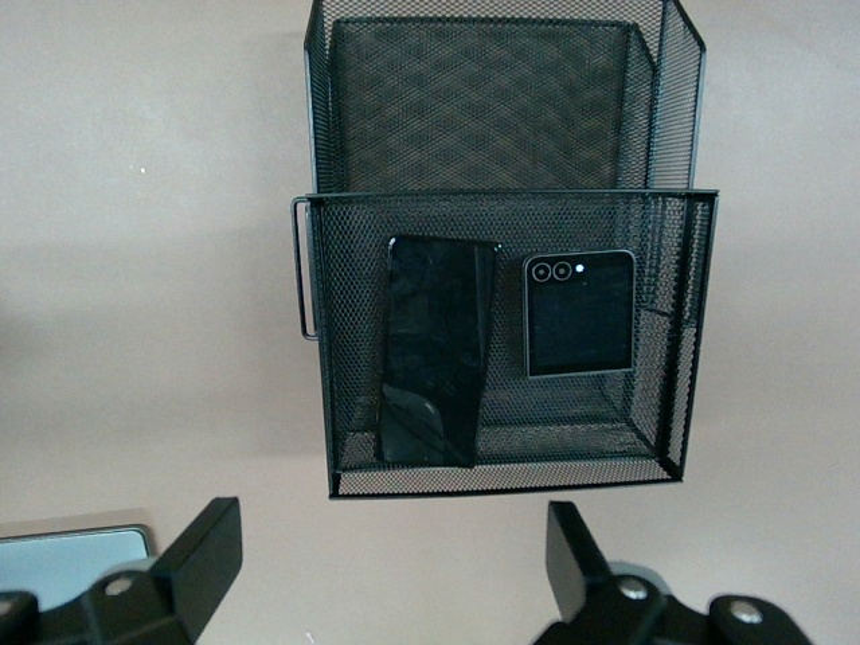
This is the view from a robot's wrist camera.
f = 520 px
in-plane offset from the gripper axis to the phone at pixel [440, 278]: Right 1.7 centimetres, then up 6.9 centimetres.
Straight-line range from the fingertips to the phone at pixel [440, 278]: 18.6 centimetres.
